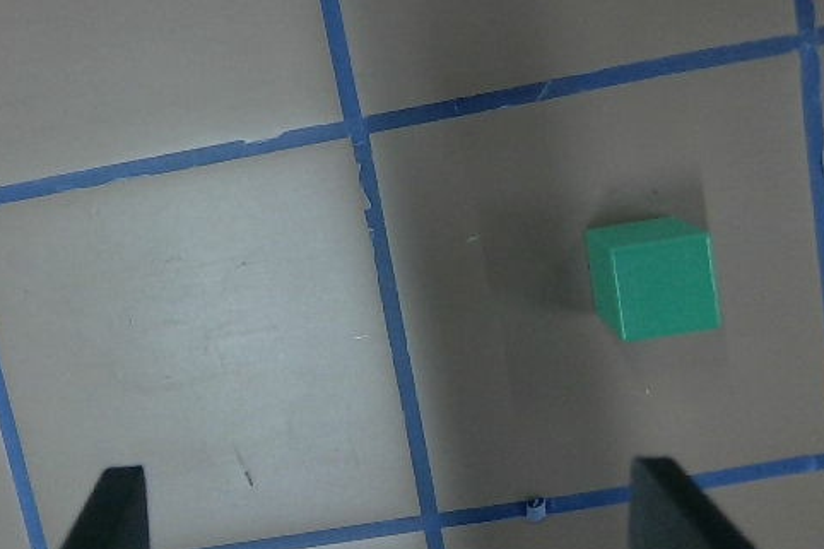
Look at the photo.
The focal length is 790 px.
depth at the green block: 39 centimeters.
the green block grasp width: 6 centimeters.
